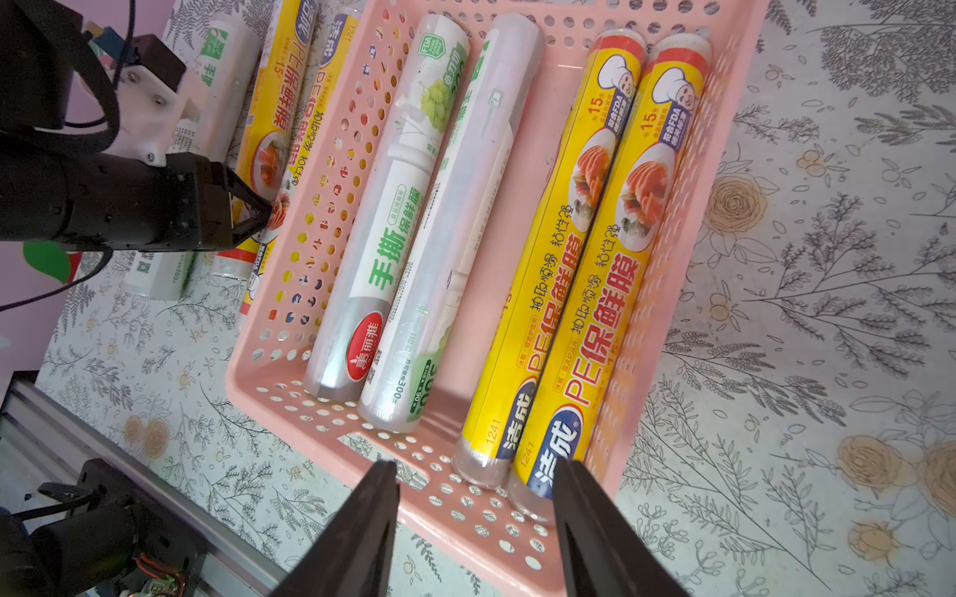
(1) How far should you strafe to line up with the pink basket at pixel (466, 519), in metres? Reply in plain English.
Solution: Measured left/right from the fingertips, the pink basket at pixel (466, 519) sits 0.004 meters to the left.
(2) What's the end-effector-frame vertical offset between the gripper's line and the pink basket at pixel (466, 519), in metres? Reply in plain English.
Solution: Relative to where the jaws point in the wrist view, the pink basket at pixel (466, 519) is 0.105 meters down.
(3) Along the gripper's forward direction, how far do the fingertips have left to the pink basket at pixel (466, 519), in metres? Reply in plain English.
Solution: Along the gripper's pointing direction, the pink basket at pixel (466, 519) lies ahead of the fingertips by 0.055 meters.
